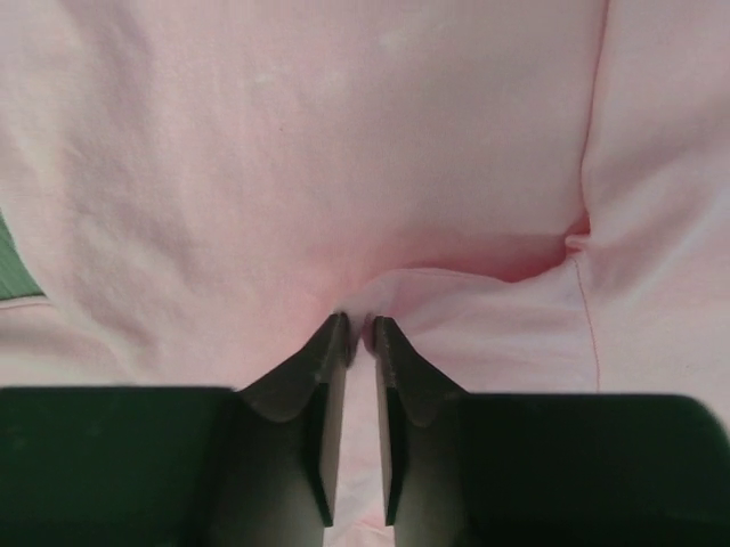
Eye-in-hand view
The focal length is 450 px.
whether the point at (x=172, y=33) is farther from the viewer than the point at (x=632, y=398)
Answer: yep
What's the depth to the point at (x=362, y=286) in inches? Just the number.
Answer: 7.4
At what distance from the camera does the point at (x=254, y=343) appear in inches? Just the number.
Answer: 7.9
distance from the point at (x=172, y=33) to the point at (x=5, y=231) in inches? Just the number.
Answer: 4.2
Can you estimate how far the point at (x=632, y=398) is from the point at (x=362, y=286) in inches? Just the number.
Answer: 6.1
Say the depth of the point at (x=194, y=315). Give it in inches. Just the number.
Answer: 7.6
